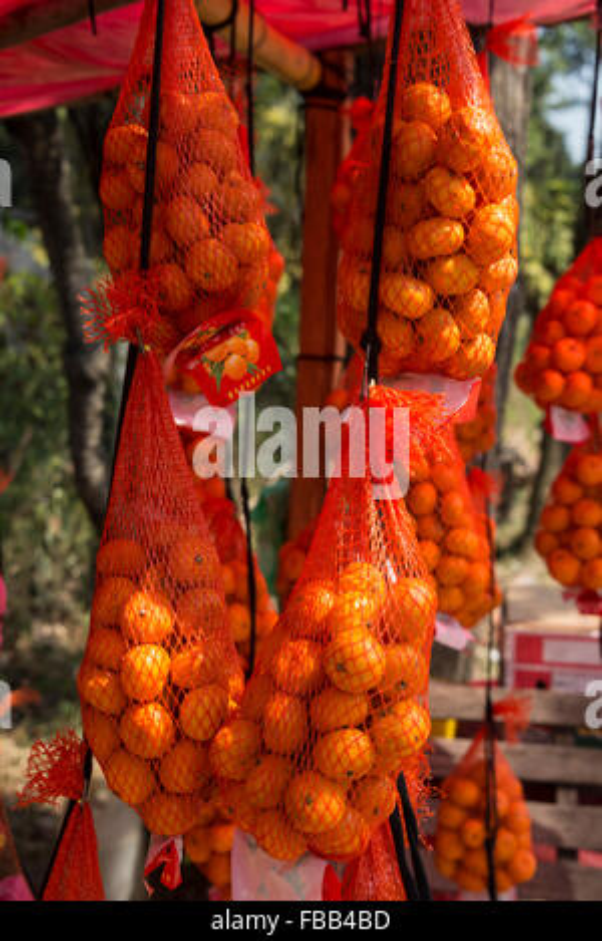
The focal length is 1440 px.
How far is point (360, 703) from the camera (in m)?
1.058
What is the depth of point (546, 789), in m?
1.995
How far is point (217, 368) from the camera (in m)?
1.161
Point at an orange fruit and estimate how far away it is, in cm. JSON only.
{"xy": [354, 661], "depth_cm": 104.5}
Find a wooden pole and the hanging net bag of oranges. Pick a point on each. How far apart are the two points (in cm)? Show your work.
Wooden pole: pixel (318, 273), depth ~ 187.3 cm
Hanging net bag of oranges: pixel (338, 683), depth ~ 105.1 cm
Difference across the image ~ 41.1 cm
Depth difference = 187.3 - 105.1 = 82.2 cm
Distance = sqrt(difference across the image**2 + depth difference**2) = sqrt(41.1**2 + 82.2**2) = 91.9 cm
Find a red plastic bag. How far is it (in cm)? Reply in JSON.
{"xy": [155, 626], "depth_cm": 110.2}
